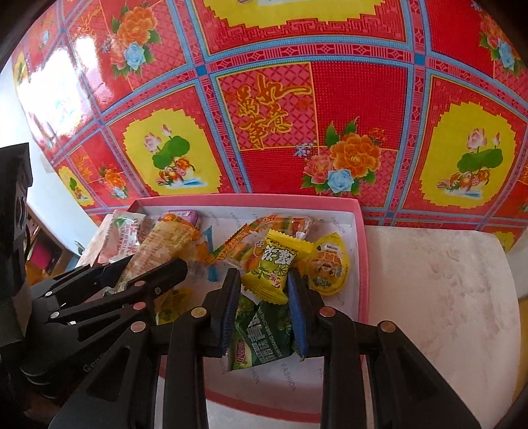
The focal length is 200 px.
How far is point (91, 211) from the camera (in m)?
0.323
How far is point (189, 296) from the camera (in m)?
0.168
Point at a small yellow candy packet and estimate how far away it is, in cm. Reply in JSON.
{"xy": [264, 280], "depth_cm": 11.3}
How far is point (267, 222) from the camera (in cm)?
17.7
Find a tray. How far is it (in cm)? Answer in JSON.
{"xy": [284, 389], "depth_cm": 10.6}
